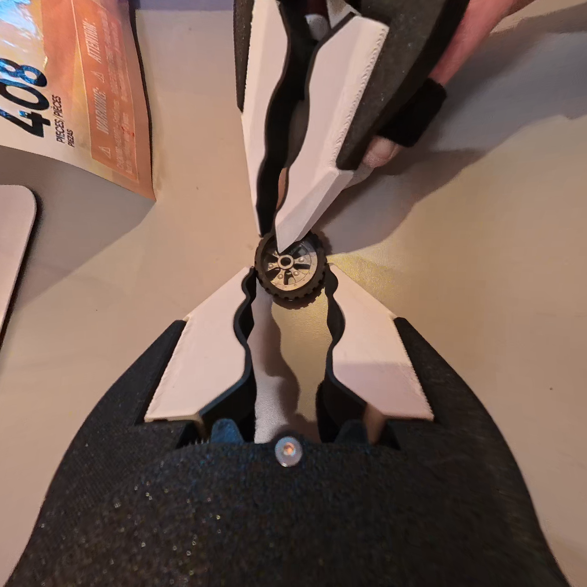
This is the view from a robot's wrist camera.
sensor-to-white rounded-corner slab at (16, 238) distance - 20cm
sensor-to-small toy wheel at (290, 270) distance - 15cm
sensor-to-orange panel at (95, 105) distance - 16cm
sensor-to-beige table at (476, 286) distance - 14cm
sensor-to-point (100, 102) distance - 16cm
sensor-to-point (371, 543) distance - 4cm
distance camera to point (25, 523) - 16cm
